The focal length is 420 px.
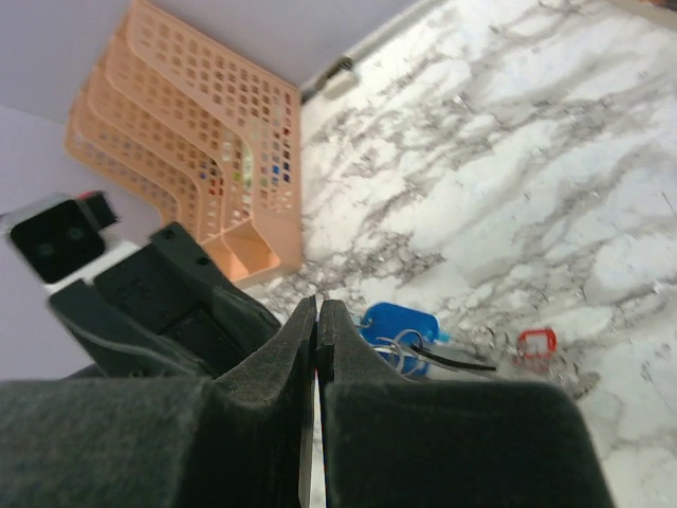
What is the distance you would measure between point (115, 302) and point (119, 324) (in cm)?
3.7

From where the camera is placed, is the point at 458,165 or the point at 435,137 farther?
the point at 435,137

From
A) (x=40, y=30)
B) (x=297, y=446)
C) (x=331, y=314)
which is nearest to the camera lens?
(x=297, y=446)

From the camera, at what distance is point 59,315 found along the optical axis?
0.696ft

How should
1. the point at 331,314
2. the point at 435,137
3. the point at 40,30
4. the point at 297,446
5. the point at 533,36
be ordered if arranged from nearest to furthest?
the point at 297,446
the point at 331,314
the point at 533,36
the point at 435,137
the point at 40,30

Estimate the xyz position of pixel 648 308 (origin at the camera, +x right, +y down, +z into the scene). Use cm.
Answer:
(23.6, 4.0, 31.5)

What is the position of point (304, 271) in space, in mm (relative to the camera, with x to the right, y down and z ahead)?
(-54, 23, 619)

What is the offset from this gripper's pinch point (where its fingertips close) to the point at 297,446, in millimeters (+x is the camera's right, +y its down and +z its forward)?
(0, 13, -81)

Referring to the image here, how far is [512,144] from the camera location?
419 mm

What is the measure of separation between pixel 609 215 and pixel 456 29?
295mm

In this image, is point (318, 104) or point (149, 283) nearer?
point (149, 283)

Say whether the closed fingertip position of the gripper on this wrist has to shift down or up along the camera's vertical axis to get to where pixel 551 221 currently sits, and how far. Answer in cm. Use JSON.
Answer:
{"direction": "up", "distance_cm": 5.0}

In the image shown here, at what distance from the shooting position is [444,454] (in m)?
0.03

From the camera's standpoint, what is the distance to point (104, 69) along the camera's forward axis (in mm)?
623

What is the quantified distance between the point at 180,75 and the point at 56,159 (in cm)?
36.3

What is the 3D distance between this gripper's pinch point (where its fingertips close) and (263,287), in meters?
0.55

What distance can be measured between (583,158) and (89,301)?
1.299ft

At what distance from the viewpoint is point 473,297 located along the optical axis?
0.42m

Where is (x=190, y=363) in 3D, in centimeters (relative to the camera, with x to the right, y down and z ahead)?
(-6.2, 4.4, 17.1)

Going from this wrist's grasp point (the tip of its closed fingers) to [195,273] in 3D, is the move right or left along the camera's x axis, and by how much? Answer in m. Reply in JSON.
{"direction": "left", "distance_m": 0.074}

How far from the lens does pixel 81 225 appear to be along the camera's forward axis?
0.822 feet

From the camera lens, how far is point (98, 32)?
0.59 metres

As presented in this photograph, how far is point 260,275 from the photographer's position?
65.2cm

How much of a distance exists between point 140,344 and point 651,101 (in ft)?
1.36

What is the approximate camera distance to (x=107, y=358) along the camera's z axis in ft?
0.70

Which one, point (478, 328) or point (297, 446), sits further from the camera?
point (478, 328)

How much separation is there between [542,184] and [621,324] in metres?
0.14
